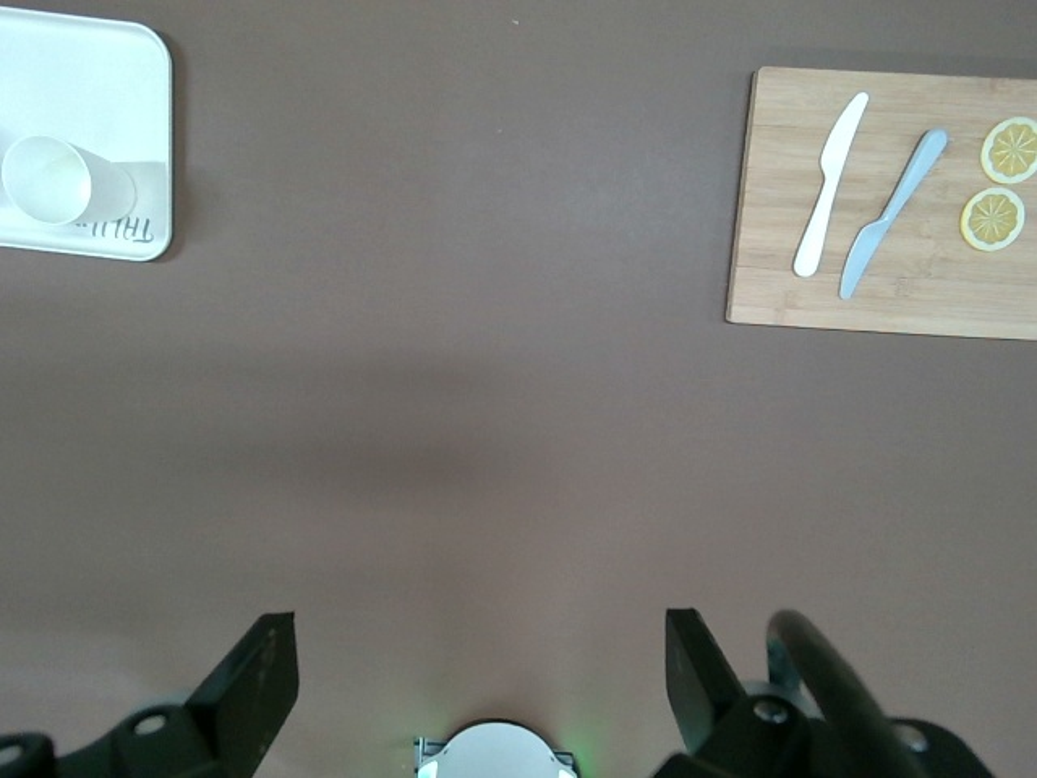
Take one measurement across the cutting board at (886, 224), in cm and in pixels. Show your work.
Actual size: about 24.0 cm
Endpoints: (880, 331), (895, 73)
Apparent size = sqrt((895 - 880)^2 + (331 - 73)^2) = 258 px
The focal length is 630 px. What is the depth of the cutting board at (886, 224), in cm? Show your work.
Distance from the camera = focal length * actual size / apparent size = 630 * 24.0 / 258 = 58.6 cm
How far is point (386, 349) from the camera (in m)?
0.648
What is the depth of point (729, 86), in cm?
59.4
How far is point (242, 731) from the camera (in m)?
0.120
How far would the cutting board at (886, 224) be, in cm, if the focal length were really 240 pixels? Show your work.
Distance from the camera = focal length * actual size / apparent size = 240 * 24.0 / 258 = 22.3 cm
